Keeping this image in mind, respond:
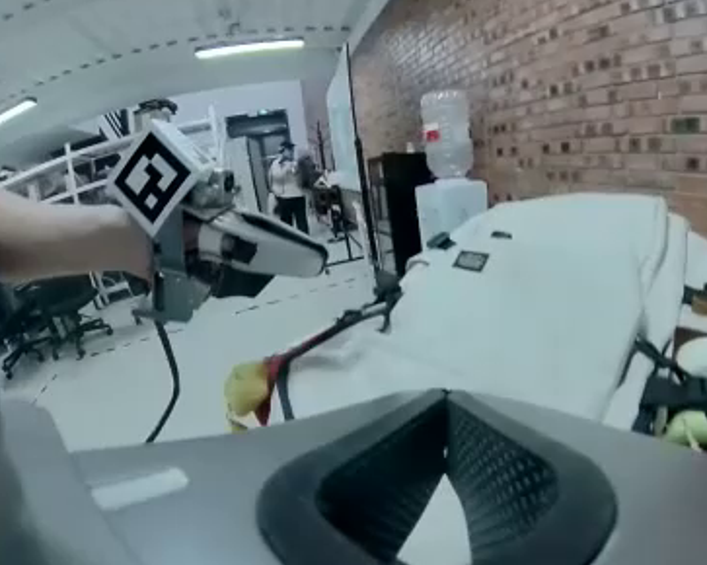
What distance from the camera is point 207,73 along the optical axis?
3.656 m

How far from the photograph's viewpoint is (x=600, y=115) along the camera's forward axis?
67.7cm

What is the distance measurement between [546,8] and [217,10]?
3.317m

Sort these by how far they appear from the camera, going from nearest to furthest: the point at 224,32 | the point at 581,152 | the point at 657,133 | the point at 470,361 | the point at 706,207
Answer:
the point at 470,361, the point at 706,207, the point at 657,133, the point at 581,152, the point at 224,32

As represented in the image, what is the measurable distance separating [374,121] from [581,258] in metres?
3.197

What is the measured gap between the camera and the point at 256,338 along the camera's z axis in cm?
229.7

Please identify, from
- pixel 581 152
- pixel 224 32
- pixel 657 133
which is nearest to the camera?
pixel 657 133

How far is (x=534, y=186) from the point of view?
110.4 cm

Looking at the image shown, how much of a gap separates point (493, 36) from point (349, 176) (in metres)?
1.331

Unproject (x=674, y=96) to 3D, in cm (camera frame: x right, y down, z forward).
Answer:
(87.7, -53.1, 40.5)

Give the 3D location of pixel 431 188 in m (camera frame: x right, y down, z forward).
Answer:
(0.376, -0.475, 1.394)

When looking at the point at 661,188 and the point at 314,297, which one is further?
the point at 314,297

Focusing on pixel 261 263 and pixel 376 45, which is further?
pixel 376 45

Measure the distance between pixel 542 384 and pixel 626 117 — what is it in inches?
40.30

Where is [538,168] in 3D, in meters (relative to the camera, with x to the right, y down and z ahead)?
(0.787, -0.499, 1.048)

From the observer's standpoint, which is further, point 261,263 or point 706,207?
point 706,207

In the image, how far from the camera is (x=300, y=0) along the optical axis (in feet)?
8.017

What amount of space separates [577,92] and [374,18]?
8.445ft

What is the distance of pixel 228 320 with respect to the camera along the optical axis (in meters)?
2.668

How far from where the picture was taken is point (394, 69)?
2.170 meters

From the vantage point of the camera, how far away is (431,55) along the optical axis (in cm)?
157.8

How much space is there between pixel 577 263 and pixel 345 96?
1.844 meters

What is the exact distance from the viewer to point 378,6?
2156 millimetres
